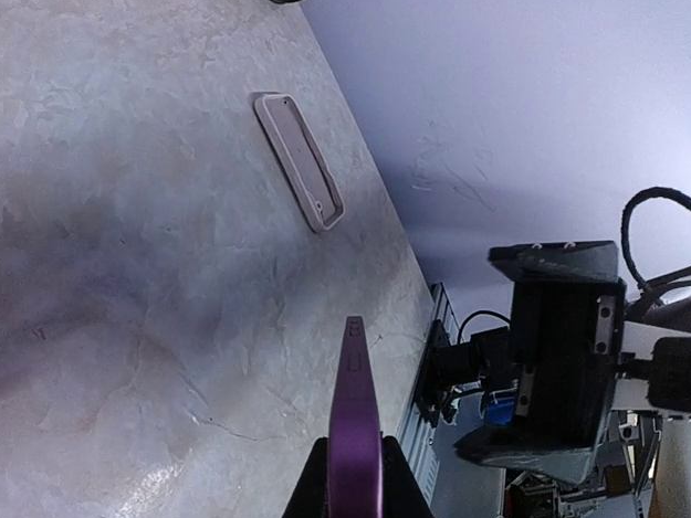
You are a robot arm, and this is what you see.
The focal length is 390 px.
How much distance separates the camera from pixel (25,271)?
The depth is 14.3cm.
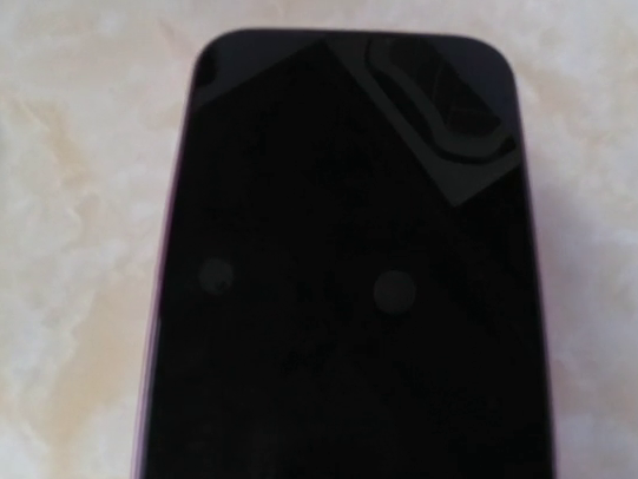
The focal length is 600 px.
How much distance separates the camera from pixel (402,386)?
The depth is 9.8cm.
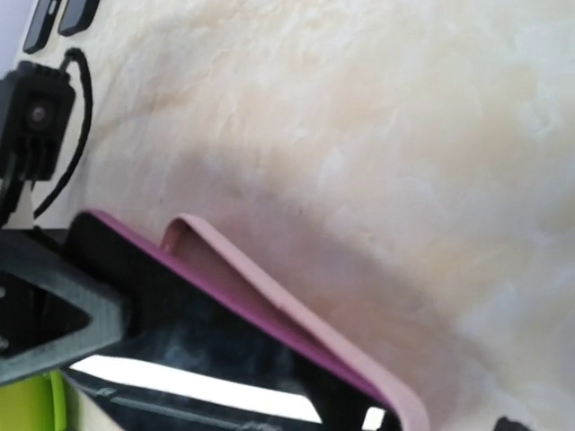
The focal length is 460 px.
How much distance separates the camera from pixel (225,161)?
The depth is 22.5cm.
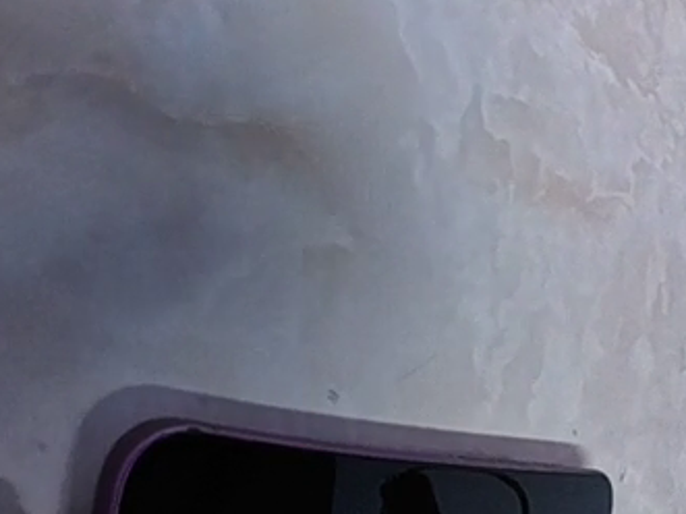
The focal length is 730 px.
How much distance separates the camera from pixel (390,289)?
The depth is 14.7cm.
